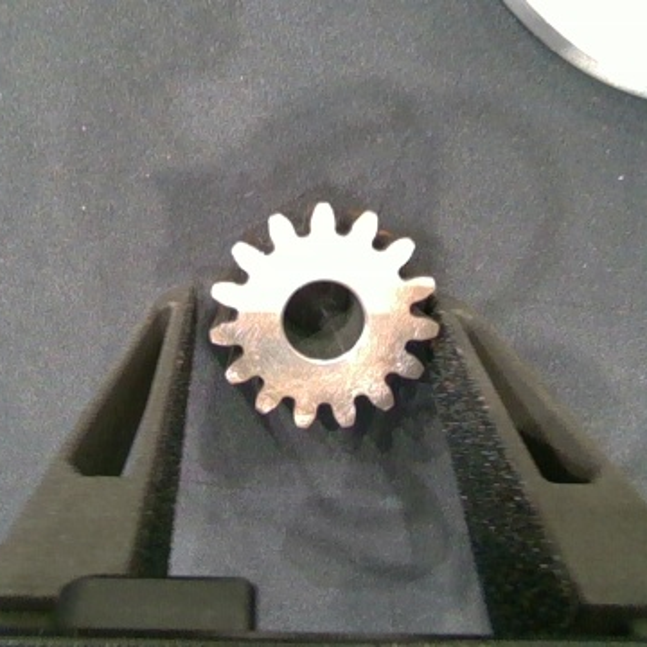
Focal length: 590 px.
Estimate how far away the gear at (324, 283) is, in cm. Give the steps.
True size: about 3.9 cm
Endpoints: (324, 203), (324, 403)
Size in the image = 403 - 203 = 200 px
Distance = focal length * true size / size in the image = 590 * 3.9 / 200 = 11.5 cm
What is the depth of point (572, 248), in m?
0.128
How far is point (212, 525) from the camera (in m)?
0.144
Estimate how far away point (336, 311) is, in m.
0.124
